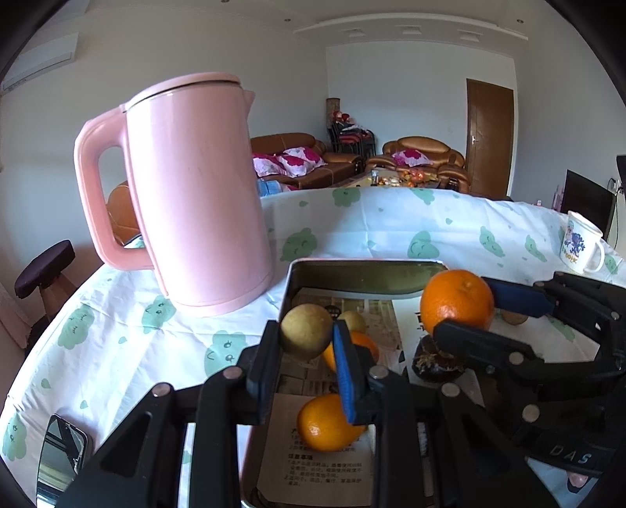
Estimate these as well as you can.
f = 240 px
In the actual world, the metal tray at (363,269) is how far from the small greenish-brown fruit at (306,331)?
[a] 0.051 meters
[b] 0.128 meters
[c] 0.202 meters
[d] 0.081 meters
b
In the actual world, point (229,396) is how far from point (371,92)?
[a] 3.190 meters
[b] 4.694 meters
b
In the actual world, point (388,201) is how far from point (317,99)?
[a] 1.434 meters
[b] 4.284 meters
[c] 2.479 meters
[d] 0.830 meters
b
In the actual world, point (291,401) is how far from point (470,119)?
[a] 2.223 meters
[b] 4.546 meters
b
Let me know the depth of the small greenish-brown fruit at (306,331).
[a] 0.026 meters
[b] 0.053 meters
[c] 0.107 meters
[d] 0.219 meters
c
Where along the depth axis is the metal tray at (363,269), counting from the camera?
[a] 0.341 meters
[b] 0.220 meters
b
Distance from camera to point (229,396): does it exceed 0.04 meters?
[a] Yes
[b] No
a
